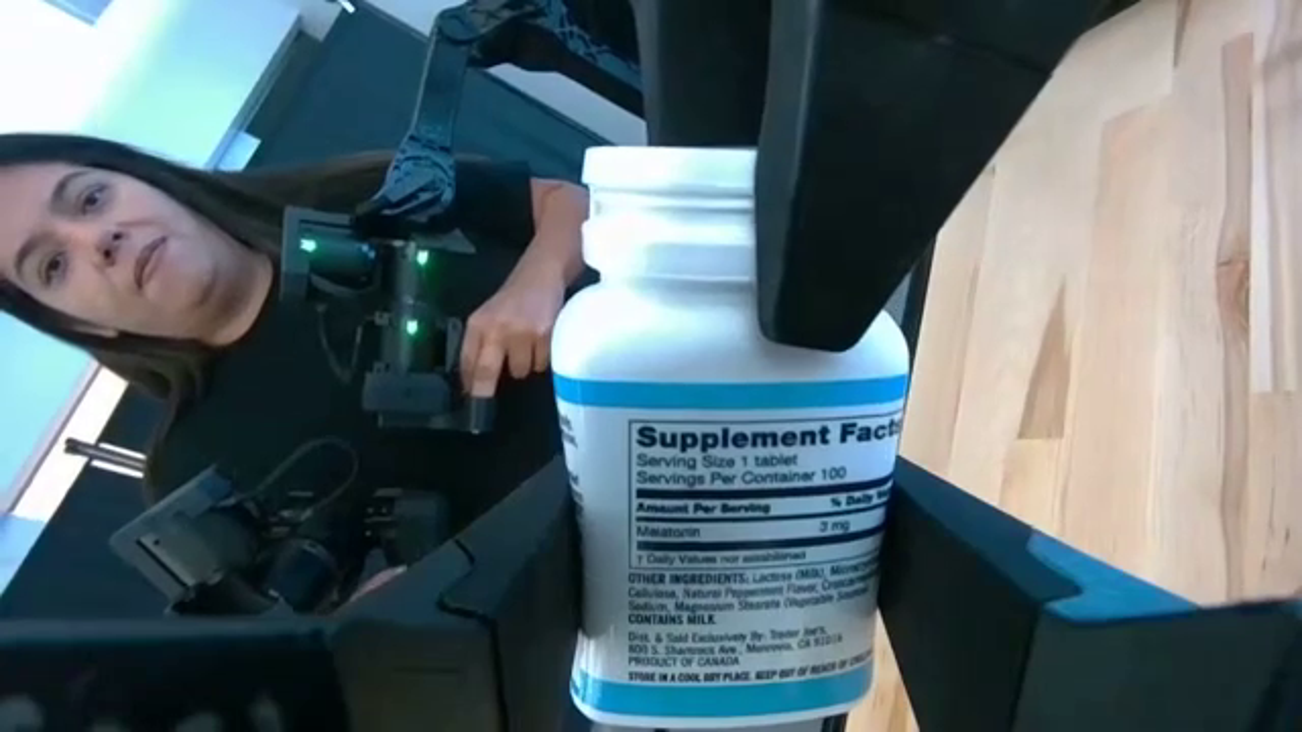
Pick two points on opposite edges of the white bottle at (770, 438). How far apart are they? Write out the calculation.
Actual size ≈ 4.3 cm
Edges: (566, 438), (898, 438)
Size in pixels = 898 - 566 = 332 px
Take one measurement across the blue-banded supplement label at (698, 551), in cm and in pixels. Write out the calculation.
Actual size ≈ 3.9 cm
Edges: (584, 551), (877, 551)
Size in pixels = 877 - 584 = 293 px
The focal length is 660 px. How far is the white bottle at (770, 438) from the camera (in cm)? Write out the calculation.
Distance = focal length × actual size / size in pixels = 660 × 4.3 / 332 = 8.5 cm
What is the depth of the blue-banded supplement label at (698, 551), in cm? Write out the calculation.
Distance = focal length × actual size / size in pixels = 660 × 3.9 / 293 = 8.8 cm
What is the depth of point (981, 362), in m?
0.488
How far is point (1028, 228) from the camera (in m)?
0.499
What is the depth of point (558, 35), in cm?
75.4
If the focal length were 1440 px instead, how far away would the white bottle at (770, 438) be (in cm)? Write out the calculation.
Distance = focal length × actual size / size in pixels = 1440 × 4.3 / 332 = 18.7 cm
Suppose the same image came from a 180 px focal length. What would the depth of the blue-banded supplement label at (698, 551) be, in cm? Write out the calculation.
Distance = focal length × actual size / size in pixels = 180 × 3.9 / 293 = 2.4 cm
